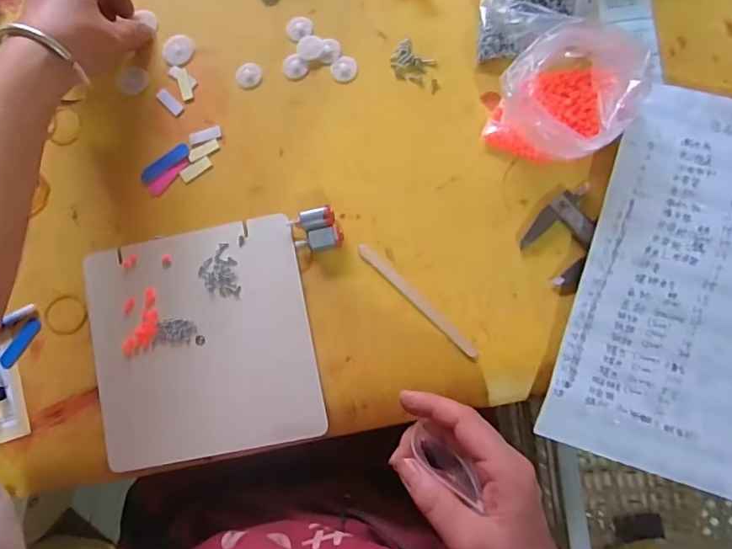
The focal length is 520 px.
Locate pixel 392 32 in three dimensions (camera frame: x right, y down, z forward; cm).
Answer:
(2.1, -20.6, 44.4)

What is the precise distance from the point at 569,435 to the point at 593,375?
4.7 centimetres

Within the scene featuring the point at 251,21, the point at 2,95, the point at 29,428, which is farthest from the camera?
the point at 251,21

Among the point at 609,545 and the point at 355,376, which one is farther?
the point at 609,545

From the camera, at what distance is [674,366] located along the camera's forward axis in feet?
1.308

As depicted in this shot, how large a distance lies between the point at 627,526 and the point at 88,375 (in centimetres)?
72.9

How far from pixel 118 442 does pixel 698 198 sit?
47.7cm

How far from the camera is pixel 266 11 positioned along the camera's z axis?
45.1 centimetres

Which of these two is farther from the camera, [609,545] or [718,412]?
[609,545]

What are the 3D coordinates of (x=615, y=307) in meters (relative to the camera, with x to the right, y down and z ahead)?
(0.181, 0.024, 0.399)

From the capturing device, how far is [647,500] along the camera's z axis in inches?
29.81

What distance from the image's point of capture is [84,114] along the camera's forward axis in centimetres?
43.8

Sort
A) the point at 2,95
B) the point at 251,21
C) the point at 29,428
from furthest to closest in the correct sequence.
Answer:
the point at 251,21
the point at 29,428
the point at 2,95

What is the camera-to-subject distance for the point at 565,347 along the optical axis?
1.309 feet

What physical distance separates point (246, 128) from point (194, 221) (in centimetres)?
9.2

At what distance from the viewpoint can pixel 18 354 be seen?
409 millimetres

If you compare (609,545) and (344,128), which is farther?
(609,545)

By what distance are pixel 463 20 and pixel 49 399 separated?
1.538ft

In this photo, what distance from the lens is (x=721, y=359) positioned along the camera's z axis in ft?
1.313

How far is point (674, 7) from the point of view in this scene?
441mm

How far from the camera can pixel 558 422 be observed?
0.391m

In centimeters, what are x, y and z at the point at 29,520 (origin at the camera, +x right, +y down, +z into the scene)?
(-71.3, 52.3, 103.1)
